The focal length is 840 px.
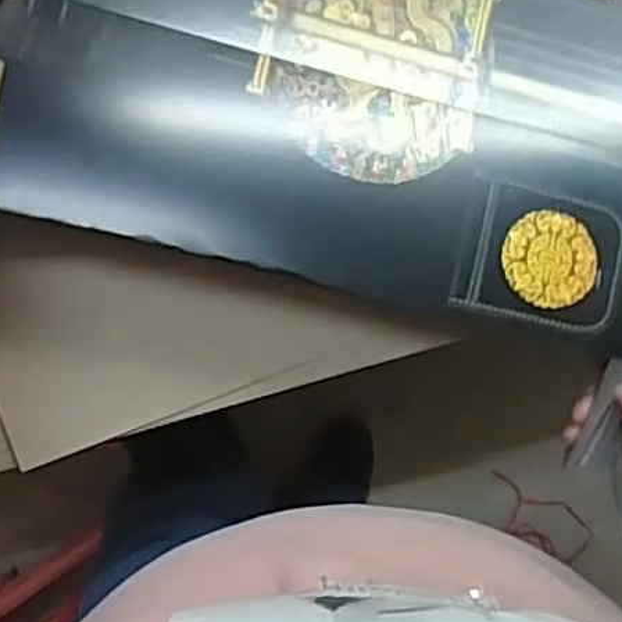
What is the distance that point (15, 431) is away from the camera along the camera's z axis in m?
0.500

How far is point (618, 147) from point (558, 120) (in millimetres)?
37

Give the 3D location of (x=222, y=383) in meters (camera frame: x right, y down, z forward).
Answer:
(-0.054, 0.046, 0.516)

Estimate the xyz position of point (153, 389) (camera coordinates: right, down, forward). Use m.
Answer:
(-0.096, 0.049, 0.510)

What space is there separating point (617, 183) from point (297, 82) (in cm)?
18.7

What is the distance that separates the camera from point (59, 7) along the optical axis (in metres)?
0.455

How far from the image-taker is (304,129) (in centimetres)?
45.9

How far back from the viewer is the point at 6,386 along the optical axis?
19.79 inches

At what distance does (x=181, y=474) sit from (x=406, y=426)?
599 millimetres

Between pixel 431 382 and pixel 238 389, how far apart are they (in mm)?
881

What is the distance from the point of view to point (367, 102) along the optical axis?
0.470 meters

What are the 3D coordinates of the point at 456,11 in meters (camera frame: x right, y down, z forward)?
(0.082, -0.169, 0.489)

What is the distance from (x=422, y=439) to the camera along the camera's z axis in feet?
4.524

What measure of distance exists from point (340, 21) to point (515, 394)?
958 mm

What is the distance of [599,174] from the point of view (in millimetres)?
477

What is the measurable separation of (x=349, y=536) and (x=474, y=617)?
0.126m

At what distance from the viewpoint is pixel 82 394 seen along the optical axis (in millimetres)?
506

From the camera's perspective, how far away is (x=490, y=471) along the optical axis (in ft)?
4.476
